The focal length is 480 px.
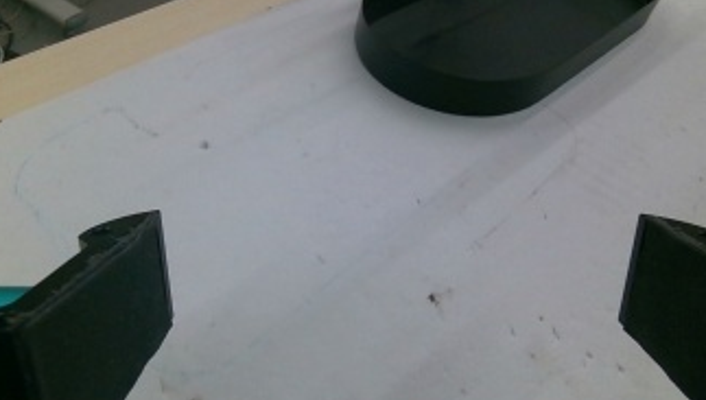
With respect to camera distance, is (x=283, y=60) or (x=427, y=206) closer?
(x=427, y=206)

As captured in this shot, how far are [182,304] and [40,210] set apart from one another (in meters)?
0.095

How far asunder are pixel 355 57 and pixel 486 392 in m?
0.233

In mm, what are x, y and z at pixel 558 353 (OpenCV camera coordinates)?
(94, 70, 216)

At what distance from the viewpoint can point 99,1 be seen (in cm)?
145.0

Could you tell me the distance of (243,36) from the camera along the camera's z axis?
34.3cm

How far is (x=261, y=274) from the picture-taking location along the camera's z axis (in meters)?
0.227

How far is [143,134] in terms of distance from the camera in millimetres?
276

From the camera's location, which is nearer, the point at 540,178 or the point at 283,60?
the point at 540,178

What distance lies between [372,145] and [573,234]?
123mm

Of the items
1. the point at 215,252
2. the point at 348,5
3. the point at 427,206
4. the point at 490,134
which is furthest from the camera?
the point at 348,5

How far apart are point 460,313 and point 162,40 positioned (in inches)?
11.76

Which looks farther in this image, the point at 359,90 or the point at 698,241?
the point at 359,90

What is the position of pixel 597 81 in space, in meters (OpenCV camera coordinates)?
(0.176, -0.085, 0.342)

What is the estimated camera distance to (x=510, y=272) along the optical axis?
0.239m

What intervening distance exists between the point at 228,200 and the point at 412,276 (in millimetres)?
104

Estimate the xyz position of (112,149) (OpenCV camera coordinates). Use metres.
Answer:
(-0.137, -0.029, 0.267)

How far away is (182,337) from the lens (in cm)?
20.6

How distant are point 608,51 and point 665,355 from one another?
0.342 m

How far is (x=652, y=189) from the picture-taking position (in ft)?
0.929

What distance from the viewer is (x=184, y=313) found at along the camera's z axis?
212mm

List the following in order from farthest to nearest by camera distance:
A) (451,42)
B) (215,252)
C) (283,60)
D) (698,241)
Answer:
1. (451,42)
2. (283,60)
3. (215,252)
4. (698,241)

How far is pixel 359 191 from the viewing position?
0.863ft
